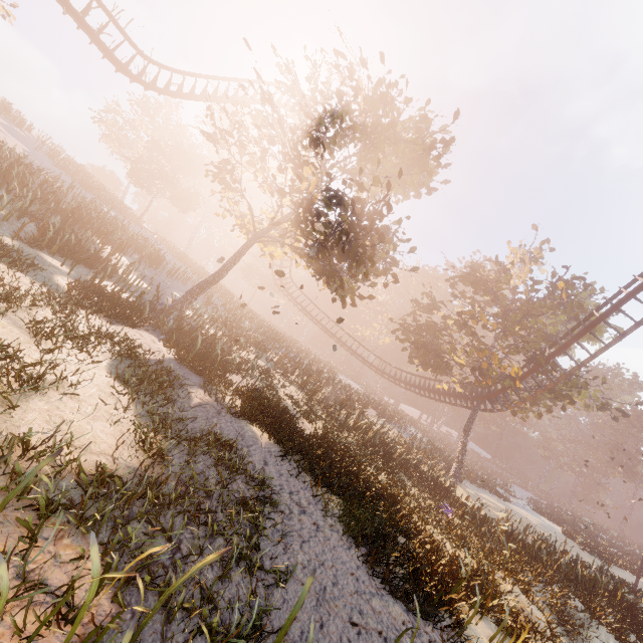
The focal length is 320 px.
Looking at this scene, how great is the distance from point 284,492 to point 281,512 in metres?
0.83

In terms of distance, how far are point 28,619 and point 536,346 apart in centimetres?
2542

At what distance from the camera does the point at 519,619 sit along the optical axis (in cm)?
905

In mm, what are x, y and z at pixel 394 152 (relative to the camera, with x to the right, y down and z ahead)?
(3393, -7886, 14977)

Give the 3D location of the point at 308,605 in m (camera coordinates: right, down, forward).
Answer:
(-0.17, 3.86, 4.38)

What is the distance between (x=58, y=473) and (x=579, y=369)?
81.1 ft

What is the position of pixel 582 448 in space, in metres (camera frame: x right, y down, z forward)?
(58.69, 28.61, 72.38)

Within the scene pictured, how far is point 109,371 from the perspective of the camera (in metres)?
7.01

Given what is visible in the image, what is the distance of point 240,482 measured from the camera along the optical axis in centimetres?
621

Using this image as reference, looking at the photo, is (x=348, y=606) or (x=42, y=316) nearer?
(x=348, y=606)

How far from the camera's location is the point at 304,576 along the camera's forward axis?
4.87 m

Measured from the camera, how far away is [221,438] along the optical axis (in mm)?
7035

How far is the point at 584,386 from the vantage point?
824 inches

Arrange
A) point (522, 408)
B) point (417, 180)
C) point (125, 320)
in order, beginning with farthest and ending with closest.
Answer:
point (522, 408) → point (417, 180) → point (125, 320)

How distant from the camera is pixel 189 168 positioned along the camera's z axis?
40562 mm

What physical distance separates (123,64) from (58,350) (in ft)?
70.6

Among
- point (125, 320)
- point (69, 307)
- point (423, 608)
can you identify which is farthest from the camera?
point (125, 320)

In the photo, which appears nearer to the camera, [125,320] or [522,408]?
[125,320]

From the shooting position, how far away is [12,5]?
62.8ft

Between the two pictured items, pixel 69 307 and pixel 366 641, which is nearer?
pixel 366 641

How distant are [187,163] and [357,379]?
41245mm

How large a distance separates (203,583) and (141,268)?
1902 centimetres

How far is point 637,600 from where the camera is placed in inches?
555
